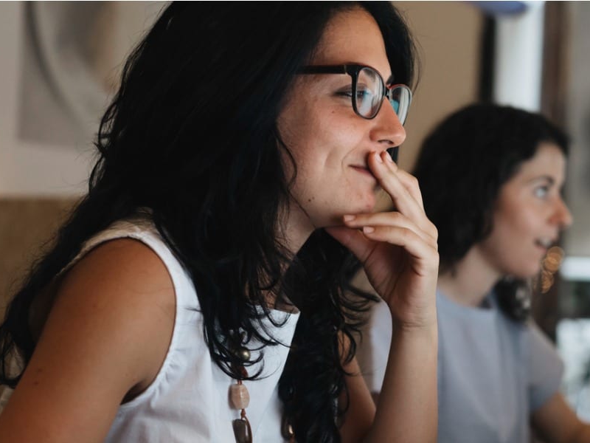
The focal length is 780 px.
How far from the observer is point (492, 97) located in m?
3.90

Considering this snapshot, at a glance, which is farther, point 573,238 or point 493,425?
point 573,238

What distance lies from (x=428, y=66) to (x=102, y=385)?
3022 millimetres

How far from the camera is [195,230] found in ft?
3.56

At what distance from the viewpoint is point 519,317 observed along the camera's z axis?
7.03 ft

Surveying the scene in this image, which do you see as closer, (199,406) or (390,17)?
(199,406)

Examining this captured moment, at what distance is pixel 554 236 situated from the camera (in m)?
2.11

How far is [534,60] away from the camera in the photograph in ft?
12.9

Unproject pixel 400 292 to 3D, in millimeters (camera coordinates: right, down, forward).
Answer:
(175, 119, 1296)

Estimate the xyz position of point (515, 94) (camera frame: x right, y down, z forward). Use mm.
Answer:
(1121, -649, 3922)

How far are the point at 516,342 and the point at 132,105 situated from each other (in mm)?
1354

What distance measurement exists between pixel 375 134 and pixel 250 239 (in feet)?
0.80

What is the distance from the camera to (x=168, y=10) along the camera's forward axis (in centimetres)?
120

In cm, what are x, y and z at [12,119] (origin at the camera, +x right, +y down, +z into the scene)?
(-82, -30, 235)

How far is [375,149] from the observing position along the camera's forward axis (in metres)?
1.17

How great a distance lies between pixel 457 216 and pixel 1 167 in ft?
4.34

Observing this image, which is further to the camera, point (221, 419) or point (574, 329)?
point (574, 329)

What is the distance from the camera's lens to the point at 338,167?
3.78 feet

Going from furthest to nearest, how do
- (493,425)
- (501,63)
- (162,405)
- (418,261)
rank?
(501,63) → (493,425) → (418,261) → (162,405)

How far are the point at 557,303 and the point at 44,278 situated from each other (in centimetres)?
332

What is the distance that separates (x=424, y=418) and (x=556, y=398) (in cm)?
93

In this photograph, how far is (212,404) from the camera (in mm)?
1063

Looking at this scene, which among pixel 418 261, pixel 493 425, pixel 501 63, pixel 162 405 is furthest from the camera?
pixel 501 63
